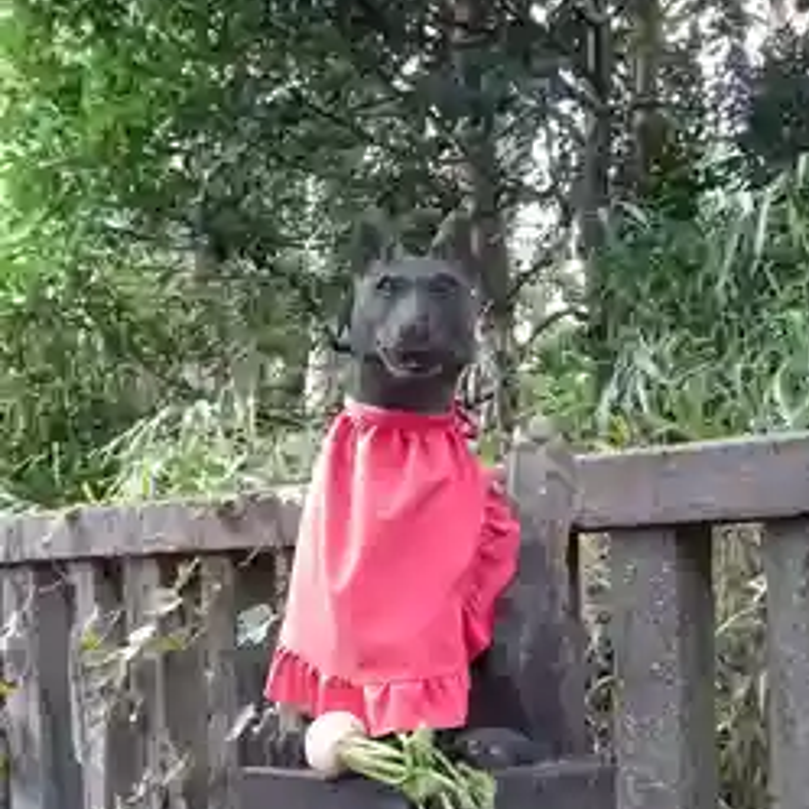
Q1. What distance is the stone fox statue at pixel (404, 527) from the camera at?
A1. Roughly 2.16 m from the viewpoint.

